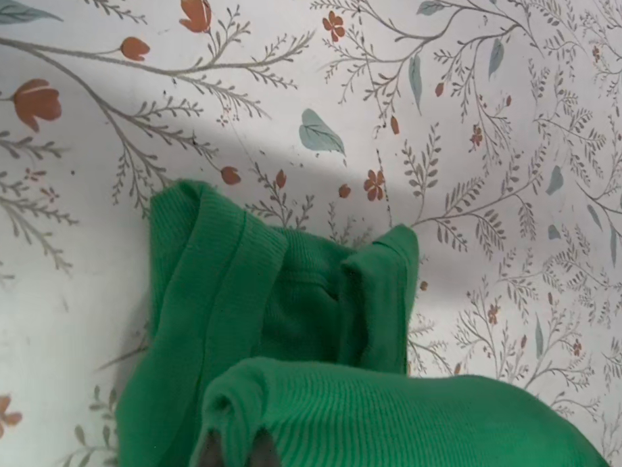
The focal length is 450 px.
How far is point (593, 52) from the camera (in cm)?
41.5
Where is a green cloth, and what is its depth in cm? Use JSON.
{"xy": [421, 466], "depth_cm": 11.3}
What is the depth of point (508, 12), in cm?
33.4
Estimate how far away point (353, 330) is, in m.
0.205
